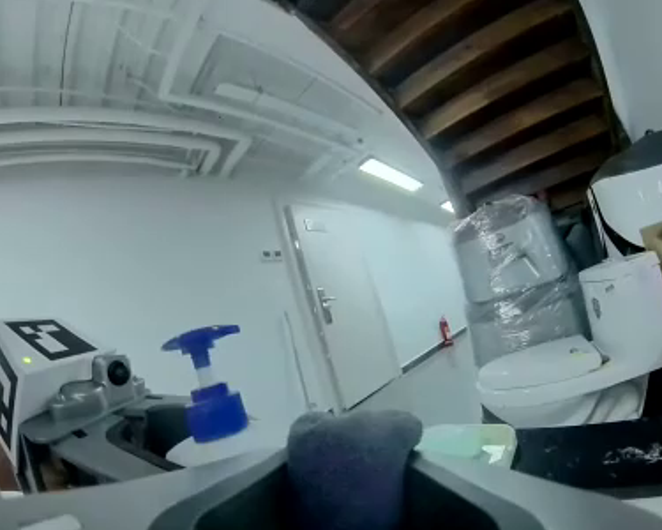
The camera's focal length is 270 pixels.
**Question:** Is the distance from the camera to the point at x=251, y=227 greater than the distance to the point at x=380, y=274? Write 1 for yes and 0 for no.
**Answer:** 0

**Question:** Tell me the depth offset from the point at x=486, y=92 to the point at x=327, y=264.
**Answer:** 1.2 meters, approximately.

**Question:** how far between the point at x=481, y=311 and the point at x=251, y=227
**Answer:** Around 1.8 meters, point to point.

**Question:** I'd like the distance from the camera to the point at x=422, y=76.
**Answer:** Approximately 1.4 meters.

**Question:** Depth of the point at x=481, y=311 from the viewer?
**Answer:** I'd estimate 1.1 meters.

